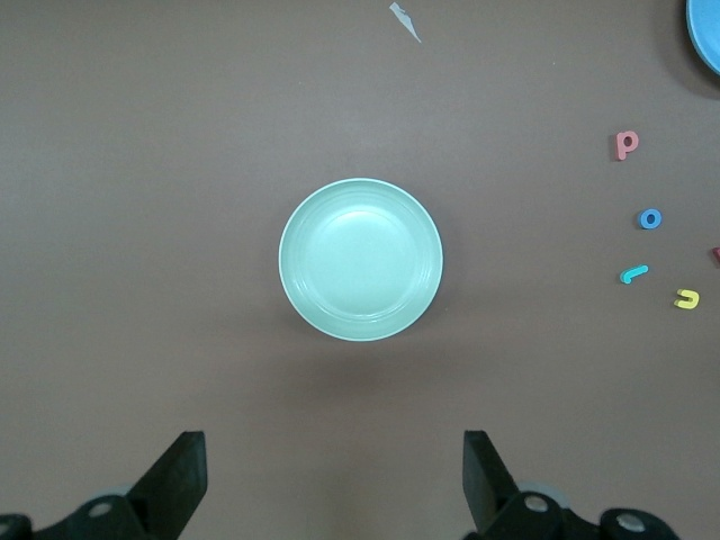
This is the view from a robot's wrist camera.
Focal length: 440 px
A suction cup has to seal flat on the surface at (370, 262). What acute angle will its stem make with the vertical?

1 deg

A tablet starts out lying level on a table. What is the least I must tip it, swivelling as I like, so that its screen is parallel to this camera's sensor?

8 deg

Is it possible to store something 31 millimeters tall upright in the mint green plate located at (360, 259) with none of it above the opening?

no

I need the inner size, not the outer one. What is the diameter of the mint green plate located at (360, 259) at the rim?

185 millimeters

